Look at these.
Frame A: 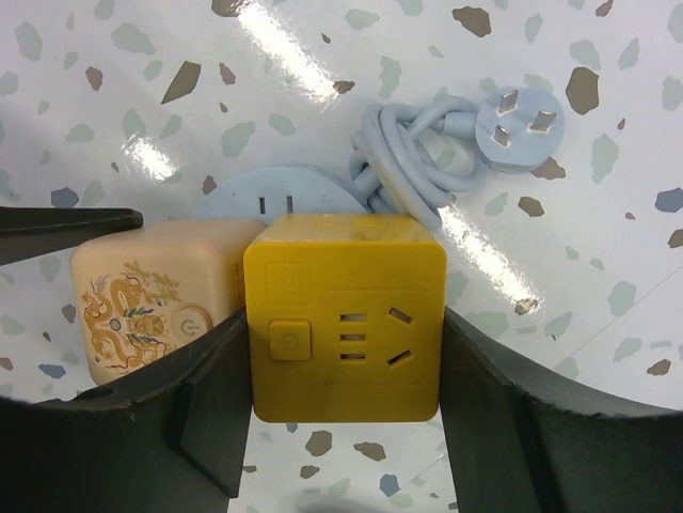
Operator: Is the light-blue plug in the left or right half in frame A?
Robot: Right
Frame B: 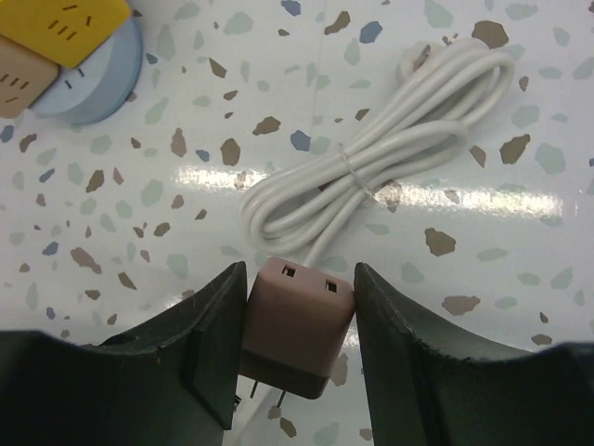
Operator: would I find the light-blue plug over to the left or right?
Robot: Left
